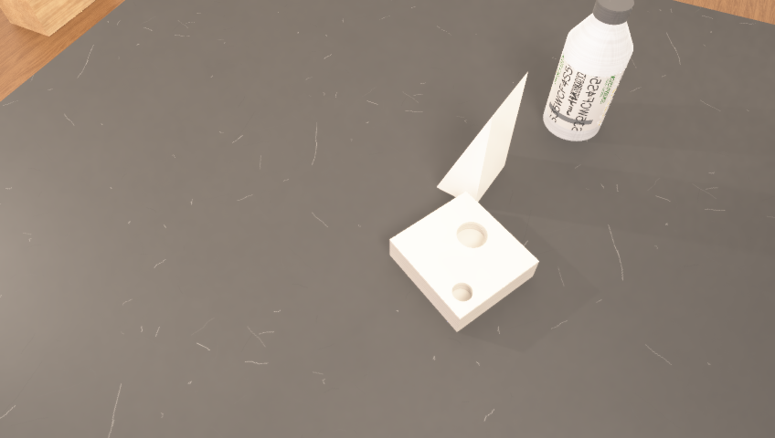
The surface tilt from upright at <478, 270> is 90°.
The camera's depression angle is 55°.
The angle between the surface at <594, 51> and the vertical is 30°.
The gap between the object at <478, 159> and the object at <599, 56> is 0.069 metres.
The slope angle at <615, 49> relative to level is 60°.
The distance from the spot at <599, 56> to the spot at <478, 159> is 0.141 metres.
